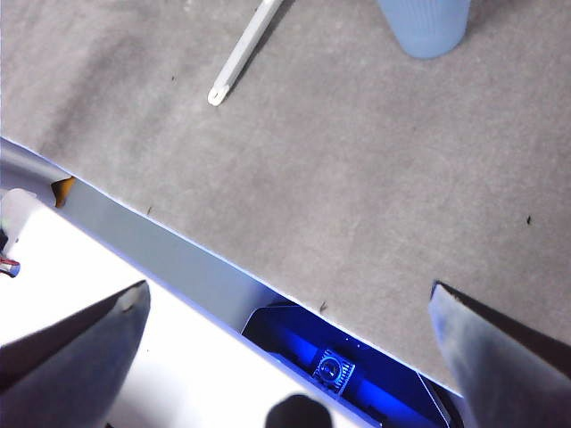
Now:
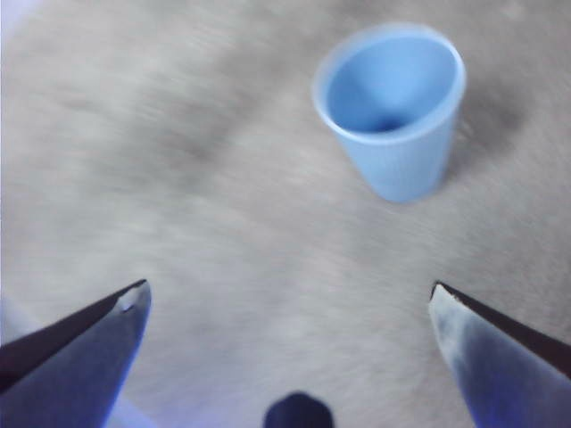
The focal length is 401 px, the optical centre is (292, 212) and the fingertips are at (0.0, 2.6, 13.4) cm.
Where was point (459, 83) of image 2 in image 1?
out of view
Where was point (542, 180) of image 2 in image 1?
[561, 24]
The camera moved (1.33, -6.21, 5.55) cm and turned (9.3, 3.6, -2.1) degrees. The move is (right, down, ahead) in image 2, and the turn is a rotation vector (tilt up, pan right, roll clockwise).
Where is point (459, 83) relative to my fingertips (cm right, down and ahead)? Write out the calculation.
In image 1: out of view, so can't triangulate
Depth ≈ 21.6 cm
Right of the camera = (x - centre x) · depth / focal length = (459 - 292) · 21.6 / 401 = 9.0 cm
Down from the camera = (y - centre y) · depth / focal length = (83 - 212) · 21.6 / 401 = -6.9 cm
From the fingertips = (right, down, depth) - fingertips = (9.0, -6.9, 21.6) - (0.0, 2.6, 13.4) = (9.0, -9.5, 8.2) cm
Is that point where the fingertips would close? no
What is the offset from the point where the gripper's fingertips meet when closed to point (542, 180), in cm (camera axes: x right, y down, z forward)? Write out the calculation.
In image 1: (561, 24)
Lens distortion: small
Corrected for the turn = (561, 24) rotated by (-9.3, -3.6, 2.1) degrees = (517, 112)
Disparity in y = 112 - 180 = -68 px
Pixels from centre = 112 - 212 = -100 px
Depth = (focal length · move down - pixels from centre · move ahead) / disparity = (401 · (-6.21) - (-100) · 5.55) / (-68) = (-2490.21 - (-555)) / (-68) = -1935.21 / (-68) = 28.5 cm
Right of the camera ≈ 17.6 cm
Down from the camera ≈ -2.3 cm
From the fingertips = (right, down, depth) - fingertips = (17.6, -2.3, 28.5) - (0.0, 2.6, 13.4) = (17.6, -4.9, 15.1) cm
Is that point where the fingertips would close? no
